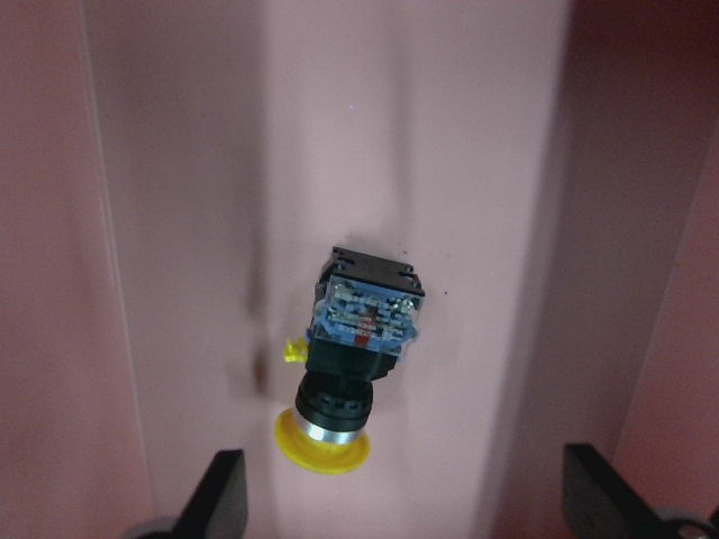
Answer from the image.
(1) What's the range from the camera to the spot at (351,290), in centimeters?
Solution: 17.2 cm
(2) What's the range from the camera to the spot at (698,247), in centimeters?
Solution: 19.6 cm
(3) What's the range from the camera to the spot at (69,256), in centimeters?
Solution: 16.6 cm
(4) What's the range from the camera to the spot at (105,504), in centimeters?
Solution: 19.6 cm
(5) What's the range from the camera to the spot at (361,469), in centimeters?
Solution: 23.8 cm
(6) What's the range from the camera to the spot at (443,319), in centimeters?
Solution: 20.9 cm
